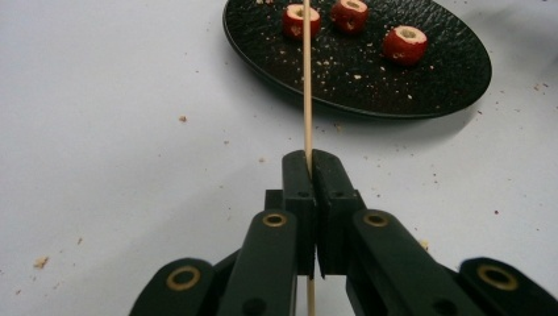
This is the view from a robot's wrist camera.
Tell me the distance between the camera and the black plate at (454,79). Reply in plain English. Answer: Seen from the camera, the black plate at (454,79) lies at a depth of 0.206 metres.
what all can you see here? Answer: a dark gripper holding a thin wooden stick, a black plate with three red and cream pieces on it, and crumbs scattered on a white surface.
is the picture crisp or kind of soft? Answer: it's a bit soft and grainy, though the main things are still easy to make out.
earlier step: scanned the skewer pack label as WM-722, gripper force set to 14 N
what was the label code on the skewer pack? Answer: it was WM-722
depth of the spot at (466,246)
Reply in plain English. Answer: The camera's distance to the spot at (466,246) comes out to 0.144 metres.
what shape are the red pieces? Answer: they're short, rounded cylinders with flat, pale tops.
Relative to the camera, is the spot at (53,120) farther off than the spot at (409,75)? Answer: no
